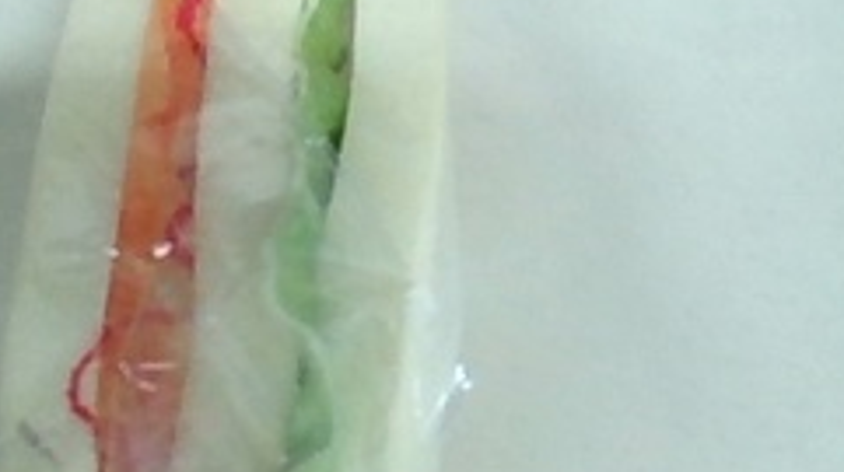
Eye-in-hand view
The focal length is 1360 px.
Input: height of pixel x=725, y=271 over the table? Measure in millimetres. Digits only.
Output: 0
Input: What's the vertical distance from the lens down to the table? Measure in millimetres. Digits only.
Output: 218
